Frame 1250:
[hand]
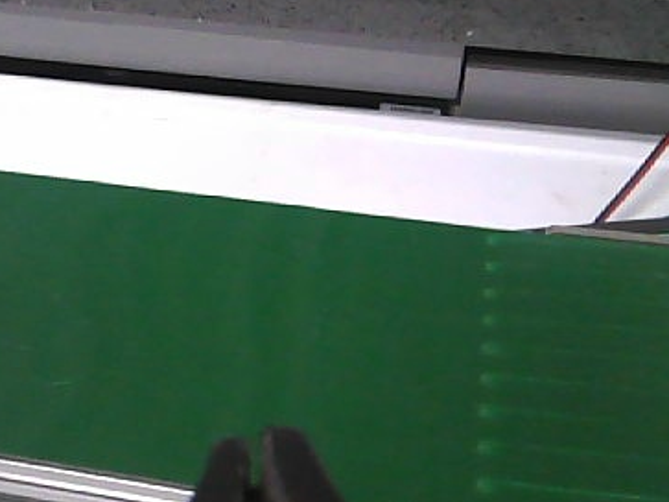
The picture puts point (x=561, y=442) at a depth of 31.5 centimeters.
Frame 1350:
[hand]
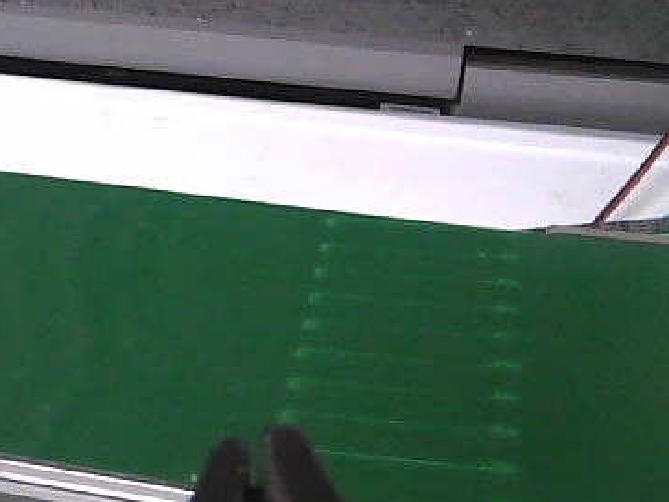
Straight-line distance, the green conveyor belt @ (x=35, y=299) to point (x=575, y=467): 21.1 centimeters.
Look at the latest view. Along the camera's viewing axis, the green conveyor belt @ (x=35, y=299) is 35.6 centimeters out.
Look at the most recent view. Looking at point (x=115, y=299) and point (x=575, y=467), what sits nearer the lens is point (x=575, y=467).
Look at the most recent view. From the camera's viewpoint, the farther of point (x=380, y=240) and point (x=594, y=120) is point (x=594, y=120).
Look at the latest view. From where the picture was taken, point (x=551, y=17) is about 51.0 centimeters away.
